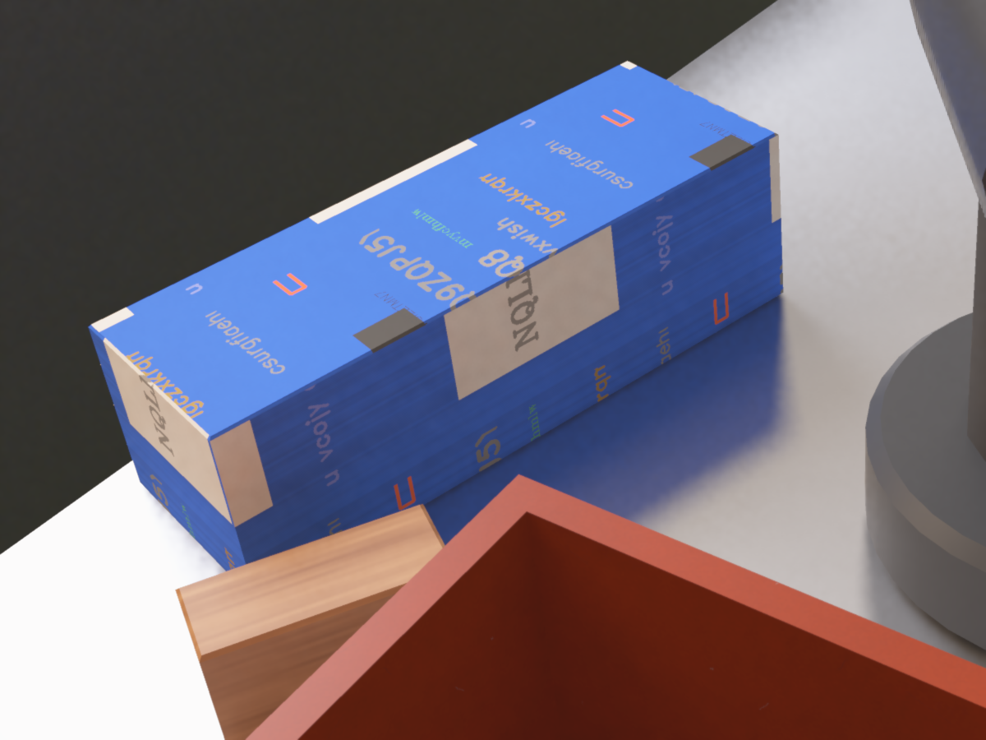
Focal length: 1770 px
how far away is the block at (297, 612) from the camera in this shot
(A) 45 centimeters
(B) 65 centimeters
A
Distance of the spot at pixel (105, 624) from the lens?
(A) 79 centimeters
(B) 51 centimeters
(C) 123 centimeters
B
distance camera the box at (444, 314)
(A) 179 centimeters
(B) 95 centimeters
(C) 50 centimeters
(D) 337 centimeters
C
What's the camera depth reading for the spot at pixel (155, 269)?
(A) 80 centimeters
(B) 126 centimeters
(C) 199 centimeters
A
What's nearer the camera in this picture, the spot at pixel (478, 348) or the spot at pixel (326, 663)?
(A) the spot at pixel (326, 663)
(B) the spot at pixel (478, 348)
A
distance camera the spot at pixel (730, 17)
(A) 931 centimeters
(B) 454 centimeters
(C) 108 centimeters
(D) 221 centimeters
C
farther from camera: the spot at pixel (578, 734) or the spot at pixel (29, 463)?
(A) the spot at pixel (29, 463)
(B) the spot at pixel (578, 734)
A
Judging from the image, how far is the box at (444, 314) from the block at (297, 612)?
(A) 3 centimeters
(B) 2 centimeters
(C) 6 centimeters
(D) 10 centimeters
D
